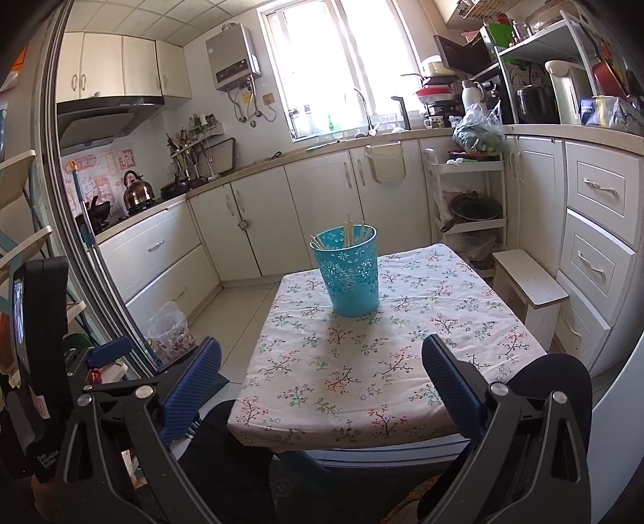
Prompt: Which of the white stool and the turquoise perforated holder is the camera farther from?
Response: the white stool

Prompt: If I'm looking through this camera, how far away is the floral cloth? Answer in mm.
Response: 392 mm

Prompt: How far is the floral cloth at (396, 336) to the bagged waste bin at (169, 331)? Answer in mm.
Response: 980 mm

